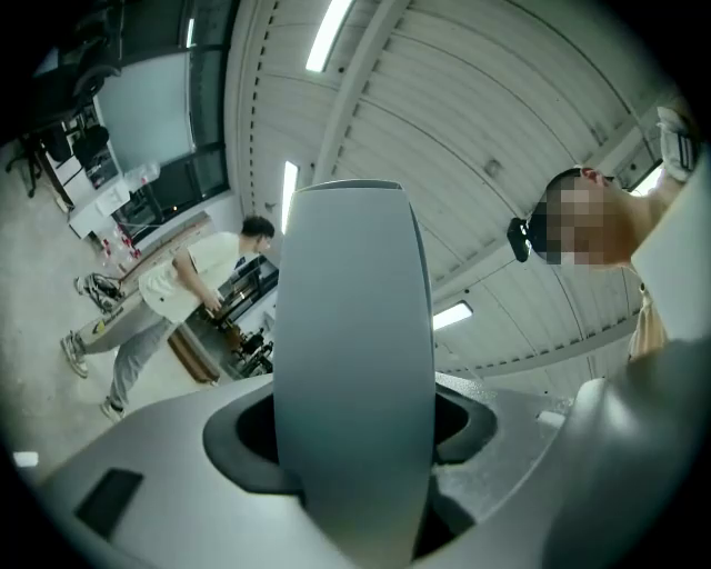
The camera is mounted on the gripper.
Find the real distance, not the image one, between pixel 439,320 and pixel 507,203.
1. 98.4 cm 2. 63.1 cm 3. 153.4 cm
3
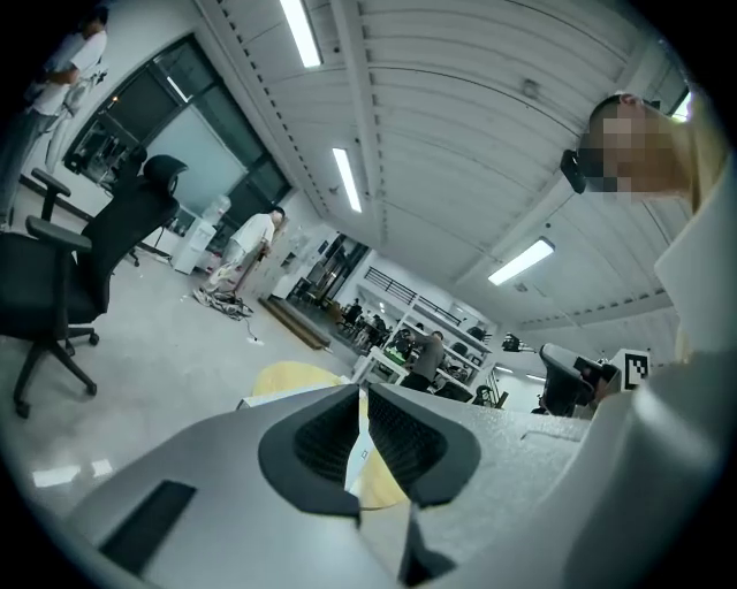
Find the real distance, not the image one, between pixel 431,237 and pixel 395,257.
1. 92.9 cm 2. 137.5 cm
2
